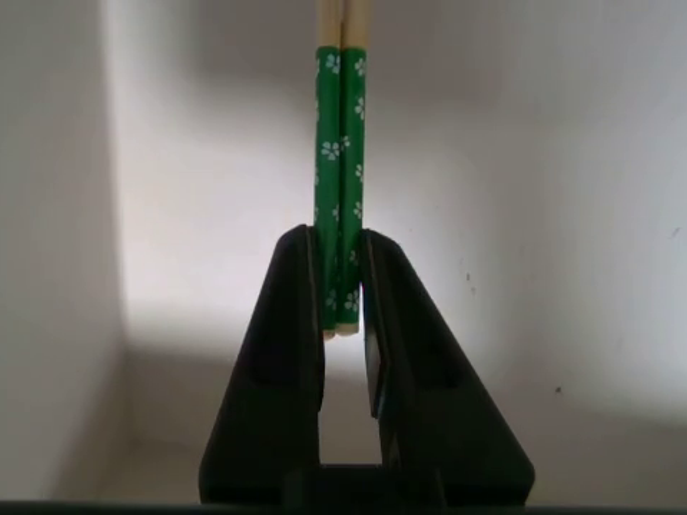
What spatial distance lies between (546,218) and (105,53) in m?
0.191

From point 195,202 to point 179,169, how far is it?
0.62 inches

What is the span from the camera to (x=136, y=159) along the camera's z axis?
0.196 metres

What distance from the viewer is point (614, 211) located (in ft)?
0.653

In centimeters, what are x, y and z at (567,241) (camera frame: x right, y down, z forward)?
(9.3, -0.7, 20.3)

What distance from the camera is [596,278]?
20.7 centimetres

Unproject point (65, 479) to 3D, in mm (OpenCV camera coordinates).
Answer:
(-120, 96, 191)

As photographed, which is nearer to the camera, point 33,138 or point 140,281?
point 33,138

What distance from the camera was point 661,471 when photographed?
243mm

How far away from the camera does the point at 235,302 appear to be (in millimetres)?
220

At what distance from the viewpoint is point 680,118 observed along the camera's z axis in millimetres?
188

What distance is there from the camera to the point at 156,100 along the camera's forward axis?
189 millimetres

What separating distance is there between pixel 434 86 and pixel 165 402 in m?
0.203

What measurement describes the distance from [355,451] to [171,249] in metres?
0.131

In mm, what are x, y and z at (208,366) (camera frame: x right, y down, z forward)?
(-69, 56, 235)

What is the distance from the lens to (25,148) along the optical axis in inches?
5.73

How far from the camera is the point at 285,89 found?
0.622 ft

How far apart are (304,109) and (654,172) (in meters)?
0.141

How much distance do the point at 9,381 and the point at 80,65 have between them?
0.118 meters
